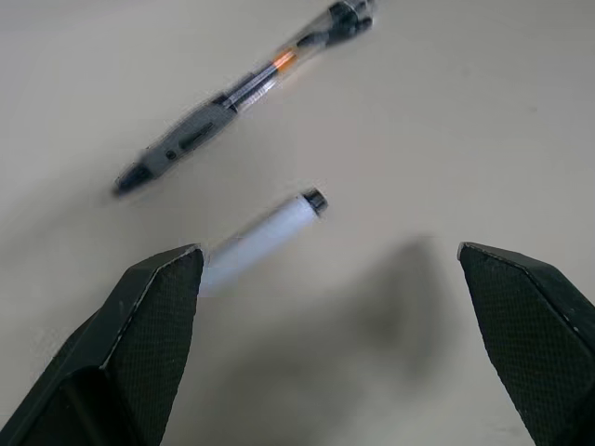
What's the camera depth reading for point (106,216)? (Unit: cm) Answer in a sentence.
It's roughly 13.0 cm from the lens.
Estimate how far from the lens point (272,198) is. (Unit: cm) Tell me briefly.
About 12.3 cm from the camera.
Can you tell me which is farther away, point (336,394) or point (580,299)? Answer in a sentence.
Point (336,394) is deeper.
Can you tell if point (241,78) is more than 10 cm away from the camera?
Yes
